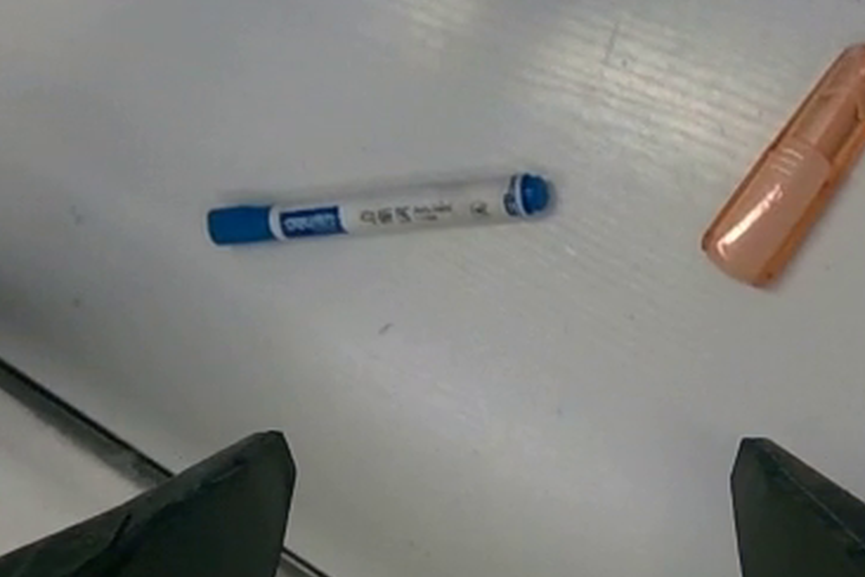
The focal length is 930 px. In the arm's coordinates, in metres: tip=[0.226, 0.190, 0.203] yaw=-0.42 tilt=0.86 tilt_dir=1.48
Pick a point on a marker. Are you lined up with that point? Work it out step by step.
Marker: pixel (509, 197)
Where the gripper would land if lowered vertically: (721, 355)
Offset right in the picture ≈ -0.074 m
Offset up in the picture ≈ 0.056 m
Picture right, in the arm's axes = (cos(yaw), sin(yaw)) = (cos(-0.42), sin(-0.42)) = (0.913, -0.408)
Picture up, in the arm's axes = (-sin(yaw), cos(yaw)) = (0.408, 0.913)
Move = offset right · picture right + offset up · picture up = -0.074 · (0.913, -0.408) + 0.056 · (0.408, 0.913) = (-0.045, 0.081) m
New position = tip + move = (0.226, 0.190) + (-0.045, 0.081) = (0.181, 0.271) m
Length of the move = √((-0.045)² + 0.081²) = 0.093 m
Lined up (within 0.02 m)? 0.093 ≥ 0.02, so no
